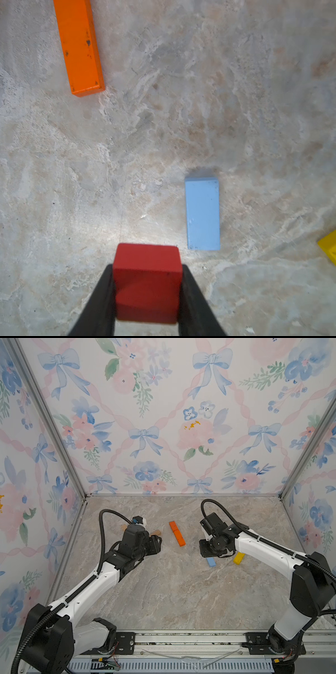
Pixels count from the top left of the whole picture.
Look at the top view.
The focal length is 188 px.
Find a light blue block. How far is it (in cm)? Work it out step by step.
Pixel: (203, 214)
Edge pixels: (201, 177), (203, 249)
Span in the image = √((203 − 201)² + (249 − 177)²) = 72 px
Actual span ≈ 6.2 cm
Distance = focal length × actual span / span in the image = 188 × 6.2 / 72 = 16.2 cm
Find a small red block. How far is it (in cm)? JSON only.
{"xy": [147, 288], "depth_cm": 8.1}
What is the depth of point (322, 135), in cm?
16.0
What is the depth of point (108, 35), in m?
0.175
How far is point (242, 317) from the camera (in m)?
0.190
